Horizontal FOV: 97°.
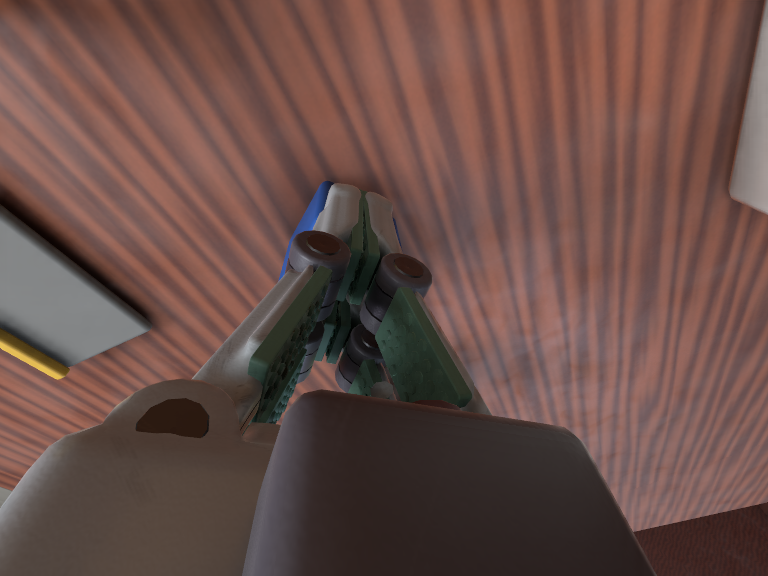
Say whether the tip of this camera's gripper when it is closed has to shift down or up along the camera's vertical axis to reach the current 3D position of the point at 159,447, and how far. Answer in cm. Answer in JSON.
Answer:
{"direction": "down", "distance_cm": 2.9}

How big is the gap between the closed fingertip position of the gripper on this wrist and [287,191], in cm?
8.4

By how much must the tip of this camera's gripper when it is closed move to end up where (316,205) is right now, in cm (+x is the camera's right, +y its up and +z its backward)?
(-1.7, 3.0, -3.2)

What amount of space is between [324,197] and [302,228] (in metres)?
0.020

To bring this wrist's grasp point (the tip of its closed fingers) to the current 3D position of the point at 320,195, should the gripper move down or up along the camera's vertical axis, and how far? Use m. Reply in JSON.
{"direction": "up", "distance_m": 0.037}

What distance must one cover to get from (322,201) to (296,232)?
3.5 cm

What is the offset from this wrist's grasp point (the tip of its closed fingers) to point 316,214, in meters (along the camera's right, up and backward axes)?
(-0.015, 0.024, -0.022)

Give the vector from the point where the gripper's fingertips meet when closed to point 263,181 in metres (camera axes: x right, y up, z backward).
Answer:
(-0.051, 0.049, -0.054)

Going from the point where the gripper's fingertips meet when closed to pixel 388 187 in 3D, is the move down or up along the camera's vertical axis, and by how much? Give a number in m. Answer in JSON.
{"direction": "up", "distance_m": 0.048}

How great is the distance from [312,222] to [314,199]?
0.105ft

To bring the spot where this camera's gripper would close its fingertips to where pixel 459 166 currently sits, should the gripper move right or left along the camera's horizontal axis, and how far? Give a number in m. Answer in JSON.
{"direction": "right", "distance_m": 0.058}

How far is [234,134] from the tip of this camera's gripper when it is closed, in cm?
9.9

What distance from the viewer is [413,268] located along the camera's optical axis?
0.097m

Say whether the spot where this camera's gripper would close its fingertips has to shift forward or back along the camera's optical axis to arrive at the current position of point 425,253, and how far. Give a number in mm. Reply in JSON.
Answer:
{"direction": "forward", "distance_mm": 91}

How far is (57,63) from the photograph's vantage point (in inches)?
5.93

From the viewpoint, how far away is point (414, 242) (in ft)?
0.723

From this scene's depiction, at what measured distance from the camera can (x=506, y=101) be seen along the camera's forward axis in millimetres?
174

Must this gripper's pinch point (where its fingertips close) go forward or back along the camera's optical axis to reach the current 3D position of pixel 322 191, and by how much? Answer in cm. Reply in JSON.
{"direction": "forward", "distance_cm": 4.1}

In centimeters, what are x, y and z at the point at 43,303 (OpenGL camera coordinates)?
(-21.2, -1.0, -21.3)

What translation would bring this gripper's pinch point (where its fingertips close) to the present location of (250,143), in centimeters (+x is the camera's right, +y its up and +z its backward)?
(-5.3, 6.5, -4.2)
